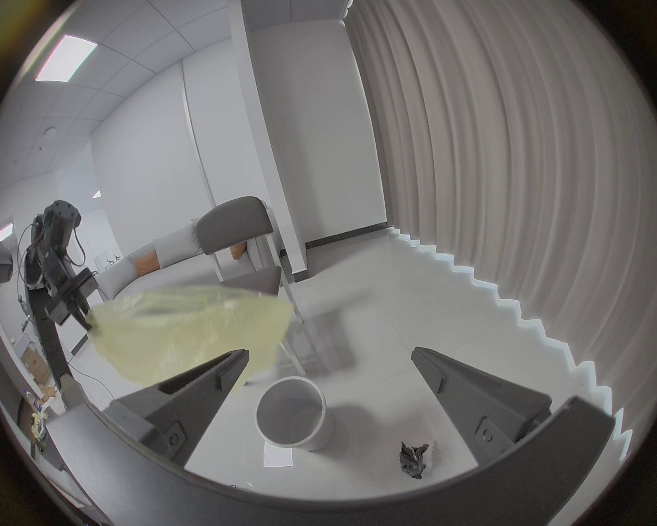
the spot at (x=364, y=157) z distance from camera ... 1.9 m
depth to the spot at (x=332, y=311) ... 1.1 m
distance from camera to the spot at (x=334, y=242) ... 2.3 m
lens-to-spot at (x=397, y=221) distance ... 2.0 m
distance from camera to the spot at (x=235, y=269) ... 1.4 m
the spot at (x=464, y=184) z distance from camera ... 0.9 m
